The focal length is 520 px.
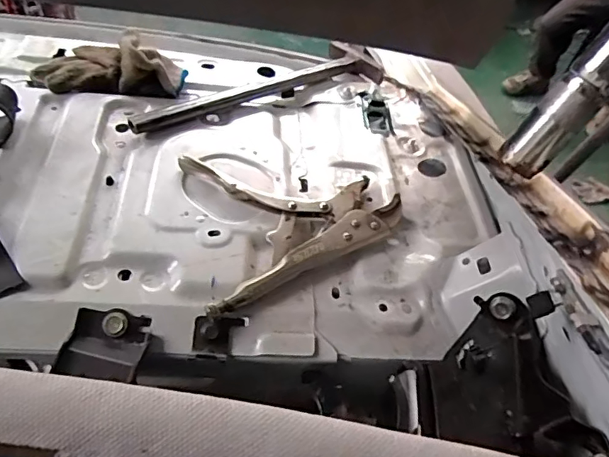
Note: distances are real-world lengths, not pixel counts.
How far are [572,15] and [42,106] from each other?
2.362m

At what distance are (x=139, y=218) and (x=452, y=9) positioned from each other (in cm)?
36.0

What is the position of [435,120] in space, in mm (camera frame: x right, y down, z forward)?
(150, -124, 604)

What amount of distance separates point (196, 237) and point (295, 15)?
0.225 m

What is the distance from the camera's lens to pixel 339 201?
500mm

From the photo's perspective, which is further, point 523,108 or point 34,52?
point 523,108

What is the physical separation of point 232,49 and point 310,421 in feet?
1.983

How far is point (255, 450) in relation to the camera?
14.6cm

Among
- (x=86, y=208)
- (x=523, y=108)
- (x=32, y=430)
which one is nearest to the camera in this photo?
(x=32, y=430)

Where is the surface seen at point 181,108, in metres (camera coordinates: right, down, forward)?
(-0.134, -0.130, 0.560)

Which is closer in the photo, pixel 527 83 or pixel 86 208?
pixel 86 208

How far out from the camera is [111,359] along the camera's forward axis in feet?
1.303

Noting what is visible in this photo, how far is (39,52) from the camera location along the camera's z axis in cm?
62.8

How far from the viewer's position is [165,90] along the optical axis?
592 millimetres

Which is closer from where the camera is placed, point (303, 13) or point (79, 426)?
point (79, 426)

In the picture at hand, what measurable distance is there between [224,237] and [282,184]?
3.64 inches

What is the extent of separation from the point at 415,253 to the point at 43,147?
0.391 meters

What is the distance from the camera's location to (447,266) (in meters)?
0.469

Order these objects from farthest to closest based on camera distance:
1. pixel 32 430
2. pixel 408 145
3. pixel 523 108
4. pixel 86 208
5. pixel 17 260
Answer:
pixel 523 108
pixel 408 145
pixel 86 208
pixel 17 260
pixel 32 430

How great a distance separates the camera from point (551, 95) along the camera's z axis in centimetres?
24.8

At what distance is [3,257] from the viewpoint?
424 millimetres

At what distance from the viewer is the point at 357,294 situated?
18.09 inches

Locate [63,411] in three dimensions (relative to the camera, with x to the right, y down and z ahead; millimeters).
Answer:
(-67, 51, 141)
